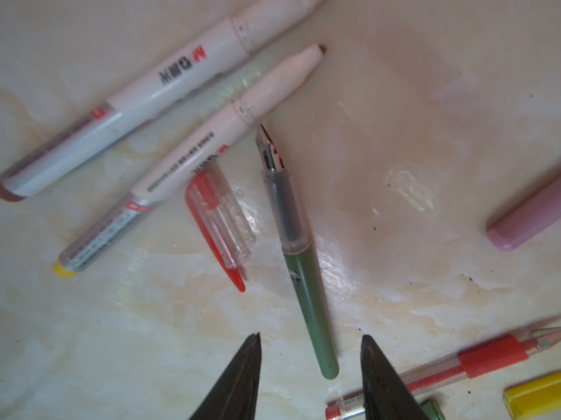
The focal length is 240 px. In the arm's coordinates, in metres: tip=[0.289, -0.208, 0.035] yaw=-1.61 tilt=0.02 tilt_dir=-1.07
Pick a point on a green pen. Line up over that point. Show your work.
Green pen: at (307, 294)
Where the gripper would land: (305, 314)
Gap right in the picture ≈ 0.001 m
Gap up in the picture ≈ 0.012 m
Picture right, in the arm's axes = (cos(yaw), sin(yaw)) = (cos(-1.61), sin(-1.61)) = (-0.039, -0.999)
Picture up, in the arm's axes = (-sin(yaw), cos(yaw)) = (0.999, -0.039)
Move = gap right * picture right + gap up * picture up = 0.001 * (-0.039, -0.999) + 0.012 * (0.999, -0.039) = (0.012, -0.001) m
Target = tip + move = (0.289, -0.208) + (0.012, -0.001) = (0.301, -0.209) m
Length of the move = sqrt(0.012^2 + (-0.001)^2) = 0.012 m
Lined up before the move (within 0.02 m)? 0.012 < 0.02, so yes
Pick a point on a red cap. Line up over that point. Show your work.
Red cap: at (220, 221)
Where the gripper would land: (305, 314)
Gap right in the picture ≈ -0.034 m
Gap up in the picture ≈ 0.041 m
Picture right, in the arm's axes = (cos(yaw), sin(yaw)) = (cos(-1.61), sin(-1.61)) = (-0.039, -0.999)
Picture up, in the arm's axes = (-sin(yaw), cos(yaw)) = (0.999, -0.039)
Move = gap right * picture right + gap up * picture up = -0.034 * (-0.039, -0.999) + 0.041 * (0.999, -0.039) = (0.042, 0.032) m
Target = tip + move = (0.289, -0.208) + (0.042, 0.032) = (0.331, -0.176) m
Length of the move = sqrt(0.042^2 + 0.032^2) = 0.053 m
Lined up before the move (within 0.02 m)? 0.053 >= 0.02, so no
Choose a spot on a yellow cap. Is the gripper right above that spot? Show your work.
Yellow cap: at (548, 396)
Where the gripper would land: (305, 314)
Gap right in the picture ≈ 0.135 m
Gap up in the picture ≈ -0.059 m
Picture right, in the arm's axes = (cos(yaw), sin(yaw)) = (cos(-1.61), sin(-1.61)) = (-0.039, -0.999)
Picture up, in the arm's axes = (-sin(yaw), cos(yaw)) = (0.999, -0.039)
Move = gap right * picture right + gap up * picture up = 0.135 * (-0.039, -0.999) + (-0.059) * (0.999, -0.039) = (-0.064, -0.133) m
Target = tip + move = (0.289, -0.208) + (-0.064, -0.133) = (0.225, -0.341) m
Length of the move = sqrt((-0.064)^2 + (-0.133)^2) = 0.148 m
Lined up (within 0.02 m)? 0.148 >= 0.02, so no
